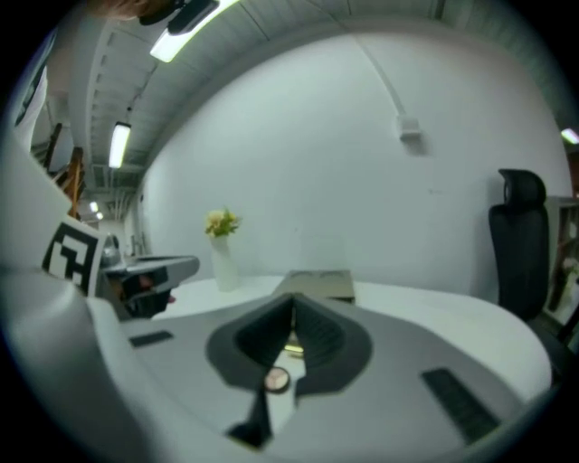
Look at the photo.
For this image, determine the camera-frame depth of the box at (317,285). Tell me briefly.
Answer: 41 cm.
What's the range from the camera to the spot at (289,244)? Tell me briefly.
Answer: 61 cm or so.
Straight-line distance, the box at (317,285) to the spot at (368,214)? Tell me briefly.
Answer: 32 cm
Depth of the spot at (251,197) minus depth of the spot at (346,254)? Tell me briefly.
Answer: by 17 cm
